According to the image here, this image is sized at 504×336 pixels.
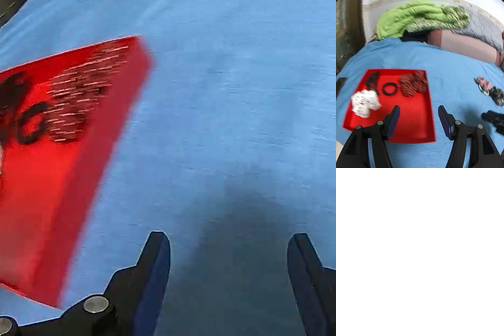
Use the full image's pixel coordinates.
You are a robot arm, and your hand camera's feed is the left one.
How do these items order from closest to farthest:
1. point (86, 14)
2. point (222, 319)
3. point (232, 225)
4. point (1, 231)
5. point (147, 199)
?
1. point (222, 319)
2. point (232, 225)
3. point (147, 199)
4. point (1, 231)
5. point (86, 14)

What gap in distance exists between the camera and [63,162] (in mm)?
281

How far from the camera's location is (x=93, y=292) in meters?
0.200

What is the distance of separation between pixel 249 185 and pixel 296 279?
10.5cm

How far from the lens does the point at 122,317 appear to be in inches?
3.08

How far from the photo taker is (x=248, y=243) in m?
0.175

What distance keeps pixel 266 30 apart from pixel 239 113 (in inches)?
4.03

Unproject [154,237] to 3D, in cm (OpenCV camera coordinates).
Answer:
(-0.5, 2.4, 11.5)

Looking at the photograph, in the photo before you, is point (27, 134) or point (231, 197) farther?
point (27, 134)

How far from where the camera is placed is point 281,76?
0.767 feet

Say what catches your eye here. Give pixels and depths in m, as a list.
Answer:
- tray [28,214]: 0.265 m

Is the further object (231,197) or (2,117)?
(2,117)

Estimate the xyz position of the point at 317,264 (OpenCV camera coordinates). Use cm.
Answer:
(4.3, 2.9, 8.7)

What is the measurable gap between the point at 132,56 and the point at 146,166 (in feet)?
0.347

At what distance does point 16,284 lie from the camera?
22.9cm

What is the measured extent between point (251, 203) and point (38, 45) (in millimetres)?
435

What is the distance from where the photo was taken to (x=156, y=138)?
9.96 inches

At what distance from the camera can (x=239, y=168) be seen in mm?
206
